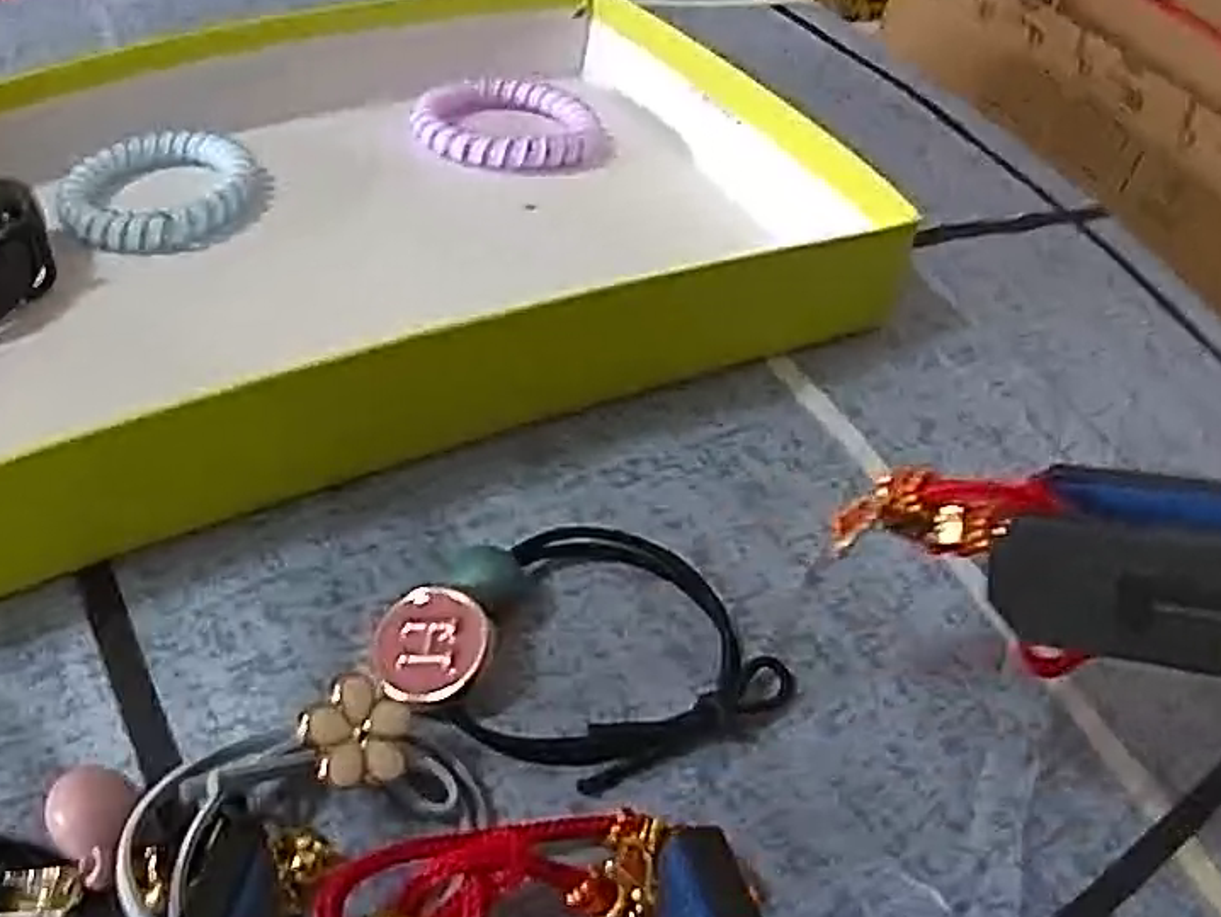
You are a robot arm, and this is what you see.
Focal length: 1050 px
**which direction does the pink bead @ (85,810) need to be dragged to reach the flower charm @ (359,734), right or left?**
Right.

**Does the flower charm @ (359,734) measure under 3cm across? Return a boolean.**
True

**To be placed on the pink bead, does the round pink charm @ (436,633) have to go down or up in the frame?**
Down.

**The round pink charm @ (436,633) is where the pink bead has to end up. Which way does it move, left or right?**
Right.

